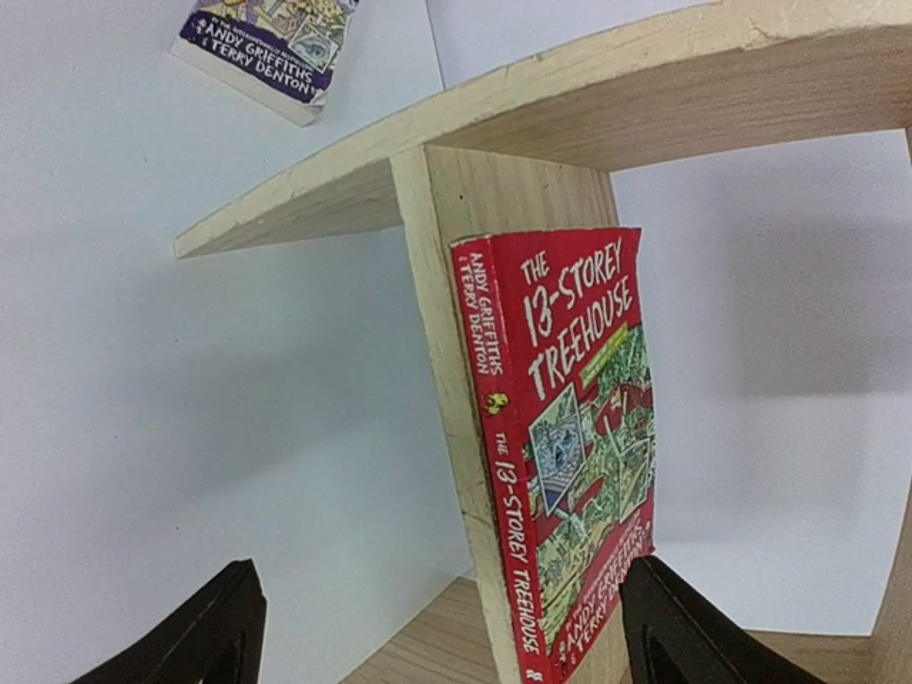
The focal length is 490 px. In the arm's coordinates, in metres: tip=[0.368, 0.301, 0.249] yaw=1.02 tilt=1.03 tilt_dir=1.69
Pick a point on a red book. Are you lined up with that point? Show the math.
Red book: pixel (549, 299)
Going straight down, the gripper lands at: (113, 460)
Offset right in the image ≈ 0.085 m
Offset up in the image ≈ 0.076 m
Image right, in the arm's axes = (cos(yaw), sin(yaw)) = (cos(1.02), sin(1.02)) = (0.523, 0.852)
Image up, in the arm's axes = (-sin(yaw), cos(yaw)) = (-0.852, 0.523)
Move = offset right × image right + offset up × image up = 0.085 × (0.523, 0.852) + 0.076 × (-0.852, 0.523) = (-0.020, 0.112) m
New position = tip + move = (0.368, 0.301) + (-0.020, 0.112) = (0.348, 0.413) m
Length of the move = √((-0.020)² + 0.112²) = 0.114 m
Lined up (within 0.02 m)? 0.114 ≥ 0.02, so no
